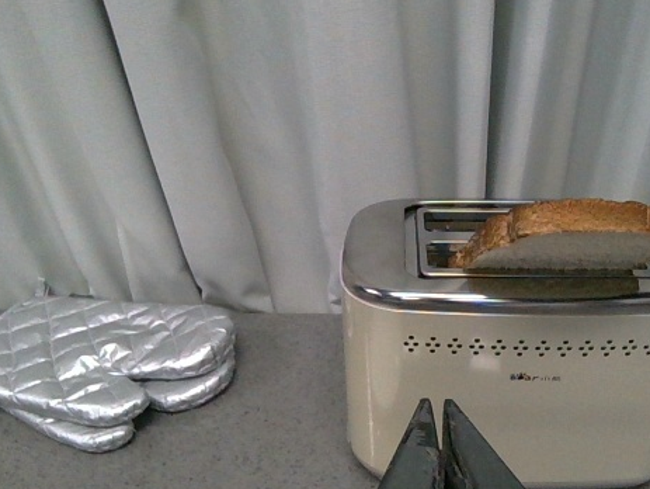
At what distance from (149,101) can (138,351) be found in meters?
0.226

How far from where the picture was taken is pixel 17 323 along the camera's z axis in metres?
0.581

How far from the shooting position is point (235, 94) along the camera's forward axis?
56.5cm

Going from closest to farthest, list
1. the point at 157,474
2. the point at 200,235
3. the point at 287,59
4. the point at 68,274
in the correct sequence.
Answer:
the point at 157,474 < the point at 287,59 < the point at 200,235 < the point at 68,274

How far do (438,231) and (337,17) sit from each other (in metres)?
0.211

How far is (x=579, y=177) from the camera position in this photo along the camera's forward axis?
1.932ft

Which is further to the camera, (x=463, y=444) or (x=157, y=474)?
(x=157, y=474)

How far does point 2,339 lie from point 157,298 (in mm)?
151

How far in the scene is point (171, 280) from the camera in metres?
0.622

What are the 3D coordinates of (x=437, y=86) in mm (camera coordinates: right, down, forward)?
(107, -149, 532)

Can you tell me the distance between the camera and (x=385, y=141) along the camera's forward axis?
53.4 cm

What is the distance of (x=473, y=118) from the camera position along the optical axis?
0.521 metres

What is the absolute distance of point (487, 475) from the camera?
0.074 meters

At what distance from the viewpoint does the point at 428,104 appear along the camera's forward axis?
0.541 meters

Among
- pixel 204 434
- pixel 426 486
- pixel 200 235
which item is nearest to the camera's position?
pixel 426 486

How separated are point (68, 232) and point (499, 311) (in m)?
0.491

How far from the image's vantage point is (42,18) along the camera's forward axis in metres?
0.509

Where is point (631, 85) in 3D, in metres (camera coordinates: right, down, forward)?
(0.289, -0.151, 0.513)

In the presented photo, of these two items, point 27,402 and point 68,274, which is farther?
point 68,274

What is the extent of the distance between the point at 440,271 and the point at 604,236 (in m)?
0.106

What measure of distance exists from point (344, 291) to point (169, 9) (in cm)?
30.3

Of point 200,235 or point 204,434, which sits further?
point 200,235

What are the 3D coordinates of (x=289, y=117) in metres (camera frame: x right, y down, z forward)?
(-0.033, -0.124, 0.566)
